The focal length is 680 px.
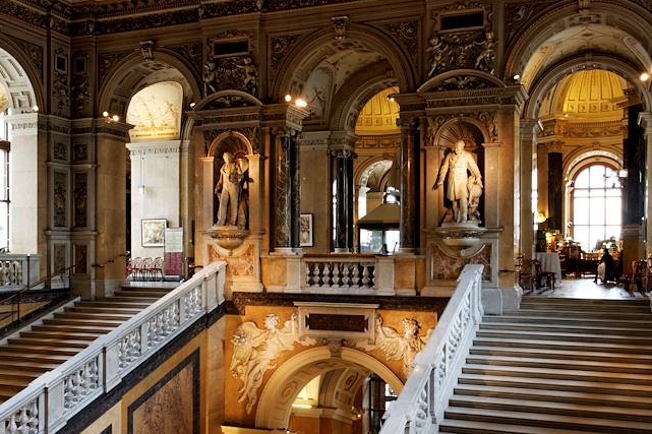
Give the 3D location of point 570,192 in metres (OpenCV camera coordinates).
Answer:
(9.35, -0.93, 25.64)

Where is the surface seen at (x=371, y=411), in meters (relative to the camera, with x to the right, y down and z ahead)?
(1.61, 6.82, 23.40)

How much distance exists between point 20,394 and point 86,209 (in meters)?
6.93

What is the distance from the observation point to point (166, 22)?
1449 centimetres

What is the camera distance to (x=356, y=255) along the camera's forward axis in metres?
12.3

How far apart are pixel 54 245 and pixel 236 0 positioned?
6.31m

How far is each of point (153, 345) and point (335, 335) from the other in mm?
3226

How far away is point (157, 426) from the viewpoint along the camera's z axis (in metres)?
11.3

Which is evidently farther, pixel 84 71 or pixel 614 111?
pixel 614 111

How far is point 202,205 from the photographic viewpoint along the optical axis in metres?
13.8

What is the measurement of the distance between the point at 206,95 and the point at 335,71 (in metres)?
3.68

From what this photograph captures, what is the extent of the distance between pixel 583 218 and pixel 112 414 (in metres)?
20.7

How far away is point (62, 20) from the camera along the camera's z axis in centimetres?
1491

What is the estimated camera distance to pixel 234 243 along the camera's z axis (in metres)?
13.2

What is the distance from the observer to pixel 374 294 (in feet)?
39.4

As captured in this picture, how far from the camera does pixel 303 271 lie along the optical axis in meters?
12.6

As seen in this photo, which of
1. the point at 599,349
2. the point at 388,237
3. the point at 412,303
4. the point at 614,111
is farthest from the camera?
the point at 388,237

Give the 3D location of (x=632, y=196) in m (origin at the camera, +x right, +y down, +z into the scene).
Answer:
(8.75, -0.58, 19.07)

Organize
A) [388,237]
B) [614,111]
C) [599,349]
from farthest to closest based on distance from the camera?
[388,237] > [614,111] > [599,349]

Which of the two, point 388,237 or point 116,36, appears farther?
point 388,237

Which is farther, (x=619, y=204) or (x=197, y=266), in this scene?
(x=619, y=204)

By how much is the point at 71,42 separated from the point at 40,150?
261 centimetres

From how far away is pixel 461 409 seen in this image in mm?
8483
